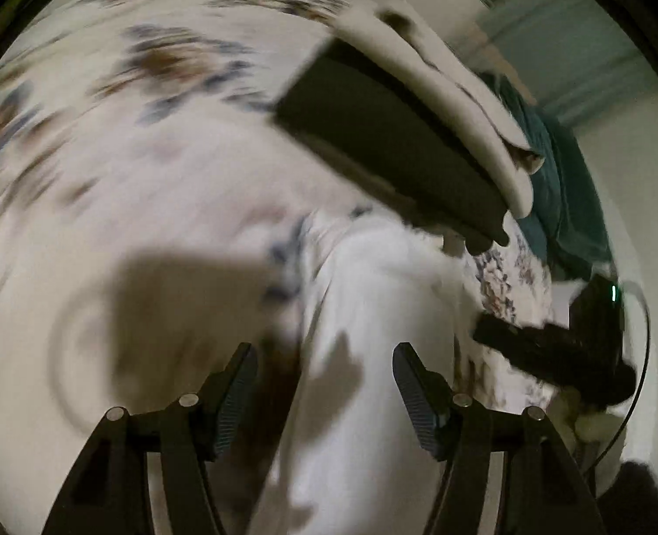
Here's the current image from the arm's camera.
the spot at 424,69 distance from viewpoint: 7.2 inches.
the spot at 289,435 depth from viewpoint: 5.9 inches.
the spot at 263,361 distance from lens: 6.4 inches.
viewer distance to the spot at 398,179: 9.9 inches.
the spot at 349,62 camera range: 7.7 inches.
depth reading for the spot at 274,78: 10.2 inches.
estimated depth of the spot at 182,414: 2.5 inches.
